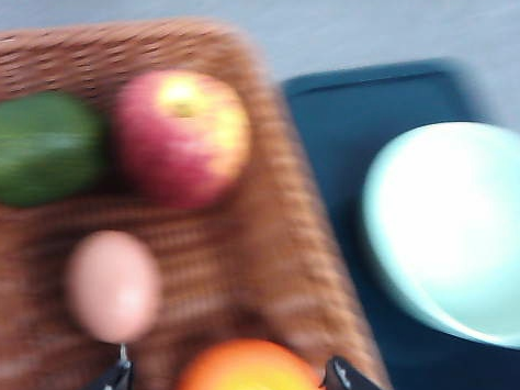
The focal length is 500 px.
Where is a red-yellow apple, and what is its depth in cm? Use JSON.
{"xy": [181, 120], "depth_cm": 25.5}
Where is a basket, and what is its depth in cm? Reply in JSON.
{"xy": [251, 266], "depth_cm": 30.8}
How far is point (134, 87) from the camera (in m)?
0.261
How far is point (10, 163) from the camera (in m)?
0.255
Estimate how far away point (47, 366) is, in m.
0.273
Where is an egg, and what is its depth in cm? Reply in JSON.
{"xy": [113, 277], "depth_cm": 25.5}
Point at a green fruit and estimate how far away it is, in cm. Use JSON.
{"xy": [30, 151], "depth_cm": 25.6}
